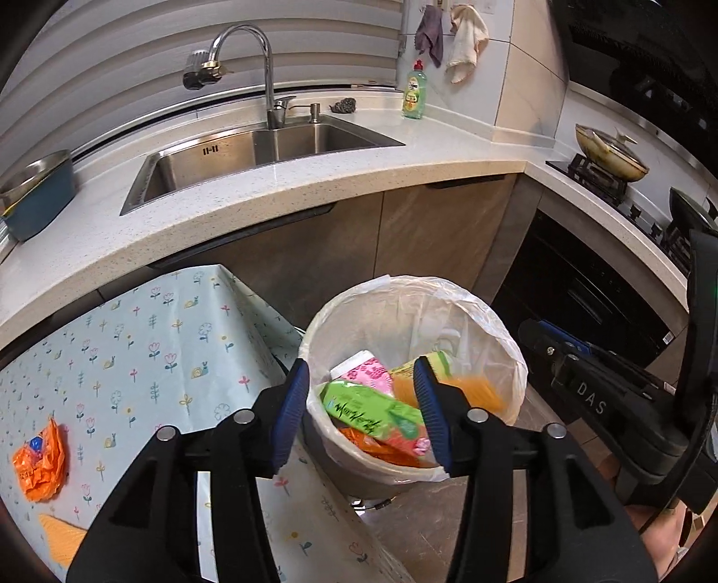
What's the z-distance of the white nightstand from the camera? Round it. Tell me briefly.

I can't see the white nightstand here.

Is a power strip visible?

no

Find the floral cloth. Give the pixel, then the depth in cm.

(148, 358), 23 cm

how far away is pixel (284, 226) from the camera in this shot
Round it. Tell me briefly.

The range from the camera to pixel (284, 226) is 41 cm.

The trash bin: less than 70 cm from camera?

yes

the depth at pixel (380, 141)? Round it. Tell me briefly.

Seen from the camera, pixel (380, 141) lies at a depth of 56 cm.

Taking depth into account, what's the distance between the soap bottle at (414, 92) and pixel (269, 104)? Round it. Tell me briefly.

Pixel (269, 104) lies at a distance from the soap bottle at (414, 92) of about 48 cm.

